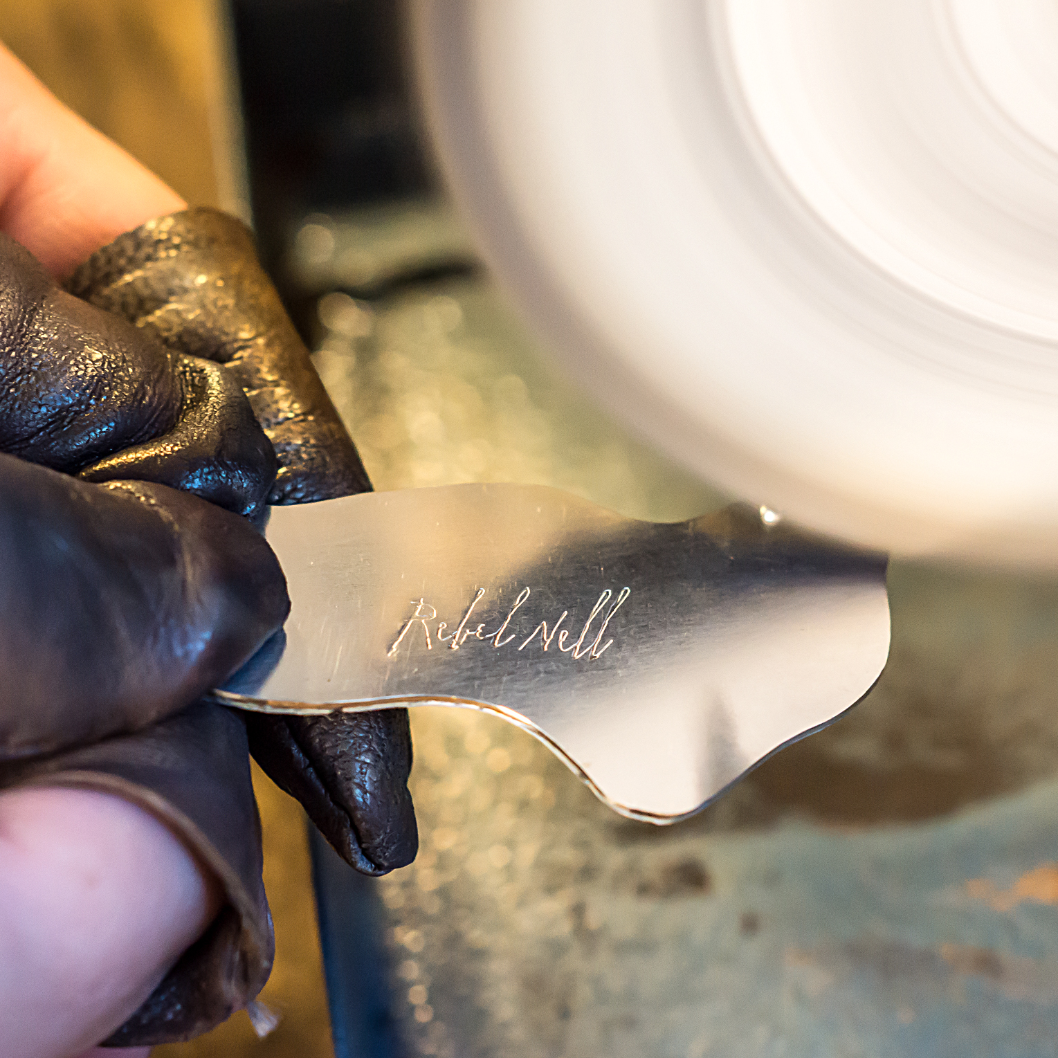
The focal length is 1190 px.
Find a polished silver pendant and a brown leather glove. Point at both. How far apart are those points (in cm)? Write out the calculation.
Polished silver pendant: pixel (578, 627), depth ≈ 9.4 cm
Brown leather glove: pixel (315, 458), depth ≈ 10.4 cm
Difference across the image ≈ 2.7 cm
Depth difference = 10.4 - 9.4 = 1.0 cm
Distance = √(difference across the image² + depth difference²) = √(2.7² + 1.0²) = 2.9 cm
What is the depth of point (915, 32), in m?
0.10
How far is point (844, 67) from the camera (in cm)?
9.8
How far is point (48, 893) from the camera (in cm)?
7.5
